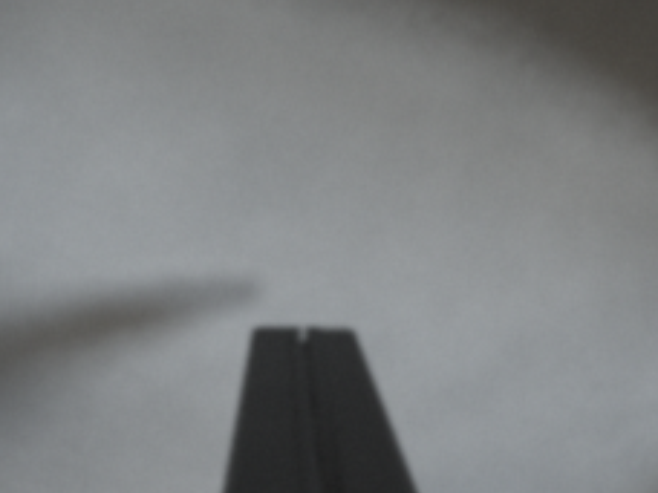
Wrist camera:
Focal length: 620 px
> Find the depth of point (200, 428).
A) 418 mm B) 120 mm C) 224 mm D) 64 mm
B
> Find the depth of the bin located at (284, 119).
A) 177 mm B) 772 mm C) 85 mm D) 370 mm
C
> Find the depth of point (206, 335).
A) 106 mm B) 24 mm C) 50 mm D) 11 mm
A
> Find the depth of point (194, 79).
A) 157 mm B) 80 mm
B
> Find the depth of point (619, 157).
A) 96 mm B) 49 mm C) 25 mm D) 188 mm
A
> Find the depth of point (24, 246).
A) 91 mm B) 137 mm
A
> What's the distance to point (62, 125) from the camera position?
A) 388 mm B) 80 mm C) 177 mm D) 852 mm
B
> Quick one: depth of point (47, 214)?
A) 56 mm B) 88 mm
B
